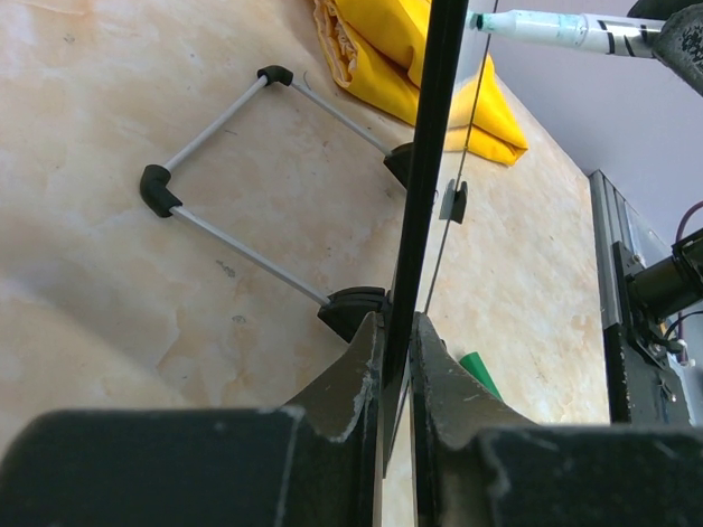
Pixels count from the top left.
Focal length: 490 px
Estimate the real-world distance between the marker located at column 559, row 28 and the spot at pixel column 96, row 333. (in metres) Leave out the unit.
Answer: 0.181
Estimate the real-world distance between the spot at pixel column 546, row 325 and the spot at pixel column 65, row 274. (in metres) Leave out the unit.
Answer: 0.347
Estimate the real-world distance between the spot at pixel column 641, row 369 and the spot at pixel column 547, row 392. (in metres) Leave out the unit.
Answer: 0.193
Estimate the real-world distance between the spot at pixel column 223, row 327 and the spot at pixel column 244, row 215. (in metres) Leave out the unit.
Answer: 0.066
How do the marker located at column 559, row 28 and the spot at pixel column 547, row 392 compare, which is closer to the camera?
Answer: marker located at column 559, row 28
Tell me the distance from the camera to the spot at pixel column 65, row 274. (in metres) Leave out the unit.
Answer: 0.185
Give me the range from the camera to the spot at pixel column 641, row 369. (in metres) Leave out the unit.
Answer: 0.465
